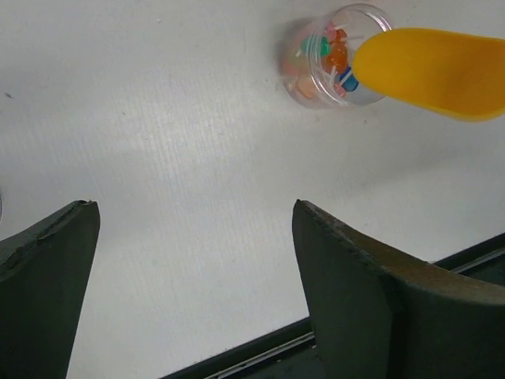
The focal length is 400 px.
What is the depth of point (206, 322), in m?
0.37
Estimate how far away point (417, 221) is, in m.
0.43
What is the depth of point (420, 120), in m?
0.42
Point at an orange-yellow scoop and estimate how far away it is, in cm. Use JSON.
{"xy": [468, 77], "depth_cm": 27.5}
